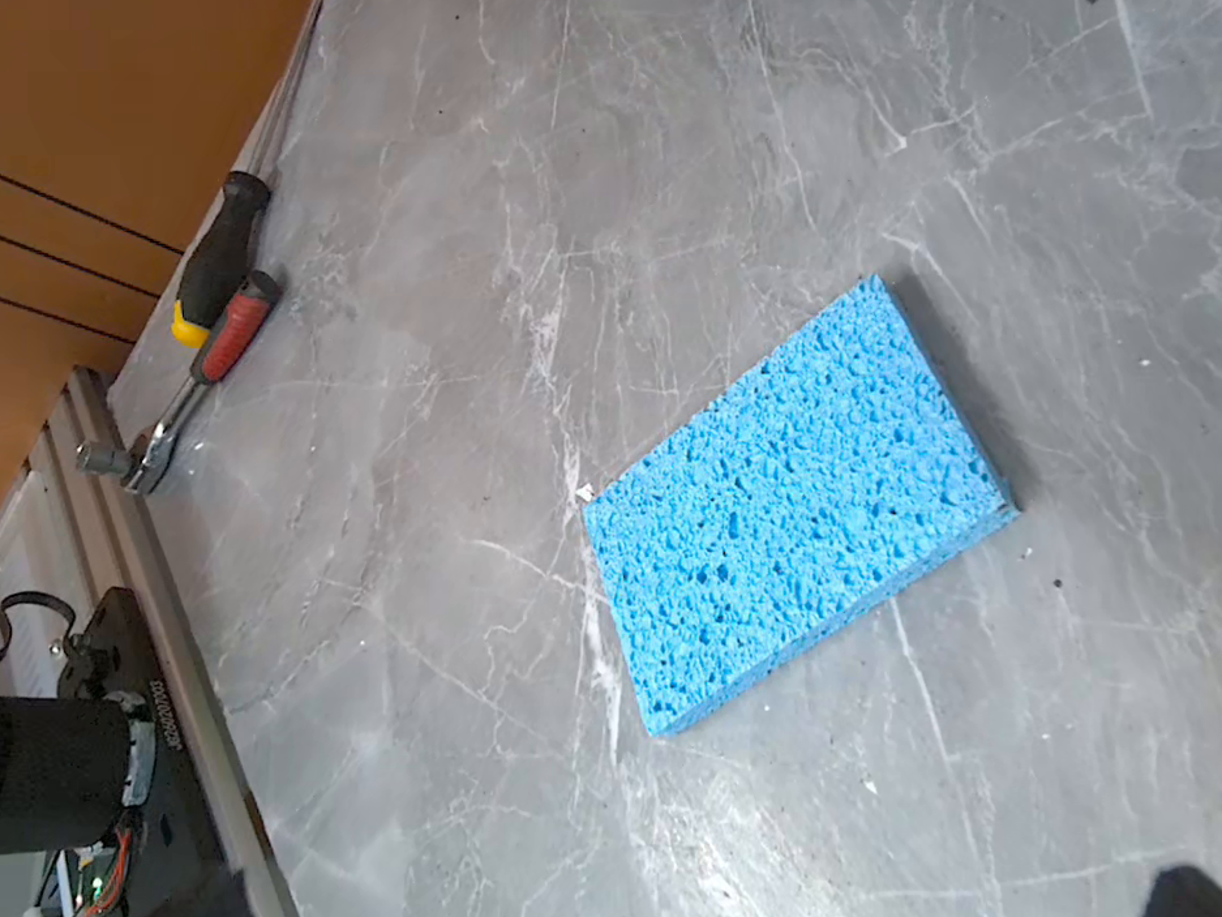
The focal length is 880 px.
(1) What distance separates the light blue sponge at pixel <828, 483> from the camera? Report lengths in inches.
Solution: Roughly 9.6 in.
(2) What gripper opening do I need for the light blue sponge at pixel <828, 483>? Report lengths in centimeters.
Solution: Close to 7.6 cm.
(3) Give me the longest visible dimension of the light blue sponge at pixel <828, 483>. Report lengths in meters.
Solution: About 0.119 m, I think.
